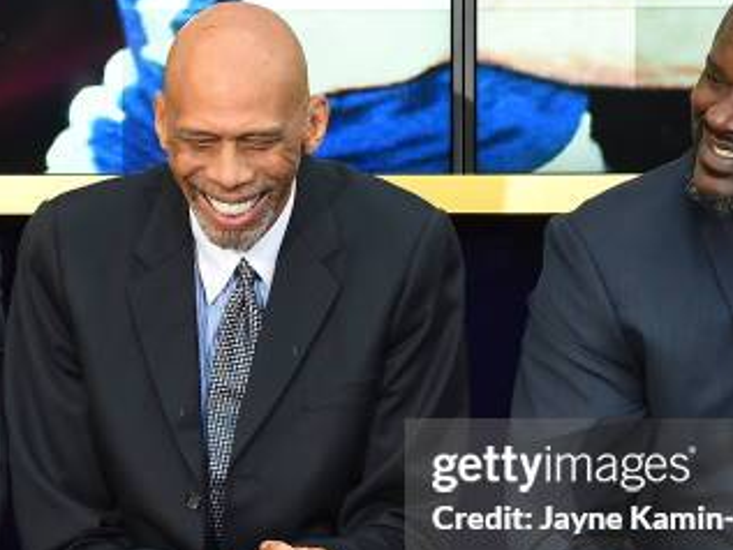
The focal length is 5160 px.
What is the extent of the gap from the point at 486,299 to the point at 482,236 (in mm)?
120

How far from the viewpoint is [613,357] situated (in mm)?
7772

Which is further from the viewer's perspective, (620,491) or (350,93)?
(350,93)

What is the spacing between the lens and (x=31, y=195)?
31.8 feet

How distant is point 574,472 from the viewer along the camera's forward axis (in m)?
7.79

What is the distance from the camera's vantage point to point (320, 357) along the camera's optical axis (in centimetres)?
816

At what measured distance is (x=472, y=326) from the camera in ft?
32.1

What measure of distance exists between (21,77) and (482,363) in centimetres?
104

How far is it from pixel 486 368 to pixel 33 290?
5.38 feet

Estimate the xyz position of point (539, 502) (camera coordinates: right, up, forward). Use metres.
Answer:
(0.26, -0.35, 7.86)

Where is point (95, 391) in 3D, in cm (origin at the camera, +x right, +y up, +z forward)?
(-43, -19, 818)

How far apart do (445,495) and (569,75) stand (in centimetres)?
173

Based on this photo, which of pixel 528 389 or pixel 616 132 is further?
pixel 616 132

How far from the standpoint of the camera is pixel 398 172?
32.4ft

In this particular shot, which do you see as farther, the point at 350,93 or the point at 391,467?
the point at 350,93

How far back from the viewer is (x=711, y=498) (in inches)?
305

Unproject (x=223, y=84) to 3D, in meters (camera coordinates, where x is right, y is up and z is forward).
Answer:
(-0.22, 0.30, 8.04)

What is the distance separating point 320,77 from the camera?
388 inches

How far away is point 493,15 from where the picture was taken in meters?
9.79

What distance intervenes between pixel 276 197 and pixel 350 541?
609 mm

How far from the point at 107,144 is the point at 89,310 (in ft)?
5.51
